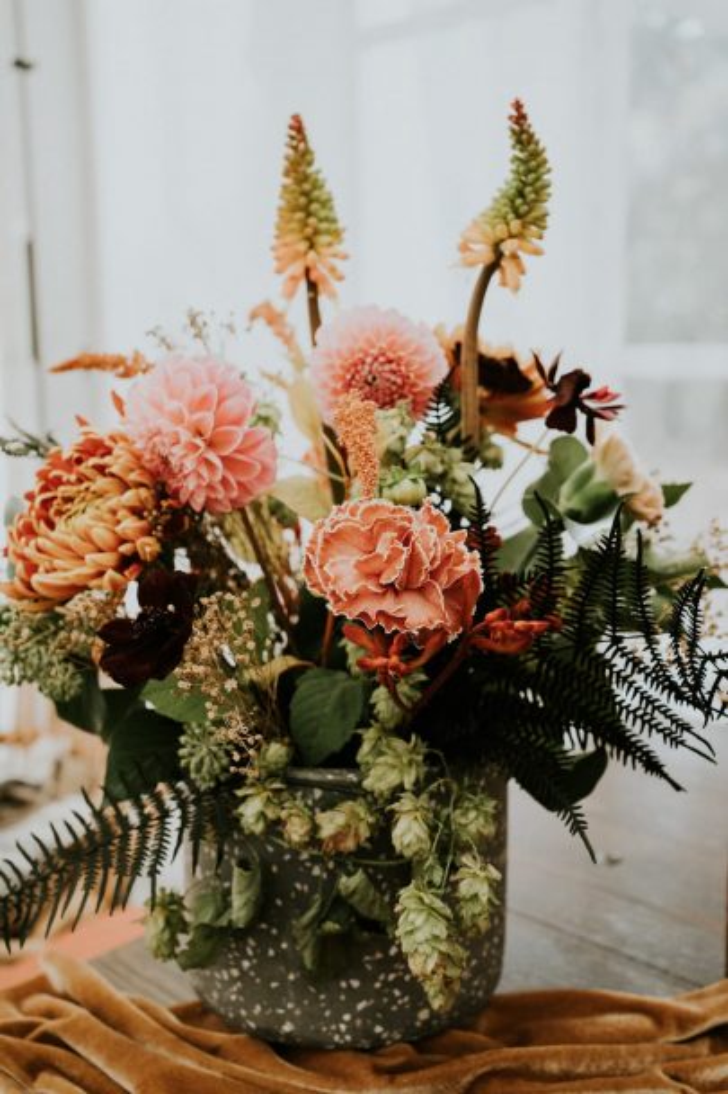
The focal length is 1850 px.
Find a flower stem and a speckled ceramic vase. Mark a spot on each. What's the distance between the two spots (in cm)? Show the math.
Flower stem: pixel (328, 430), depth: about 94.1 cm
Speckled ceramic vase: pixel (369, 963), depth: about 89.7 cm
Offset in the image plane: about 26.2 cm
Depth offset = 94.1 - 89.7 = 4.4 cm
Total distance = sqrt(offset in the image plane^2 + depth offset^2) = sqrt(26.2^2 + 4.4^2) = 26.6 cm
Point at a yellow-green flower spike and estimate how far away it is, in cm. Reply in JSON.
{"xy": [513, 209], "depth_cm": 89.0}
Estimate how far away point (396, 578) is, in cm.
78.6
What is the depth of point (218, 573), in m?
0.929
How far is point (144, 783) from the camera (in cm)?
89.9
